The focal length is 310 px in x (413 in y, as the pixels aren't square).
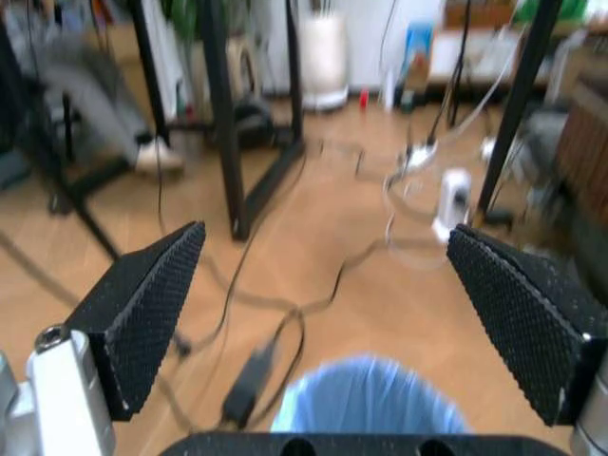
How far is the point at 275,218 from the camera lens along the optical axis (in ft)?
3.938

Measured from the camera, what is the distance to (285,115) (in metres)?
2.290

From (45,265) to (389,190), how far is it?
4.297 ft

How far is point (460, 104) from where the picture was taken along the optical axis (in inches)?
80.88

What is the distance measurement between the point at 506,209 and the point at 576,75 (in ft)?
3.356

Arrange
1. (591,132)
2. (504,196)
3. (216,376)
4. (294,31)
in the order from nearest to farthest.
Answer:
(216,376) → (591,132) → (504,196) → (294,31)

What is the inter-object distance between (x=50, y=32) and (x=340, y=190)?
138.2 centimetres

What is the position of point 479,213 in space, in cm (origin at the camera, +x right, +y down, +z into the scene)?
(55.3, -3.4, 95.7)

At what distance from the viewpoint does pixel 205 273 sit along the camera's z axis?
987 millimetres

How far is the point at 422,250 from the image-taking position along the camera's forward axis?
986 millimetres

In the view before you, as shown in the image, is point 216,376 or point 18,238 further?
point 18,238

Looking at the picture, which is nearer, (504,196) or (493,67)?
(504,196)

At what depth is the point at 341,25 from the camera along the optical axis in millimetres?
2030

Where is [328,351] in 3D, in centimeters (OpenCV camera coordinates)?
(6.2, 22.1, 73.4)

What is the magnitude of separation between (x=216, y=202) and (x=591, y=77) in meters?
1.346

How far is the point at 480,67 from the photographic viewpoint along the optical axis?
188.5 cm

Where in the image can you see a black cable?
(303, 332)

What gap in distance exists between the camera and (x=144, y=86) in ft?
7.806
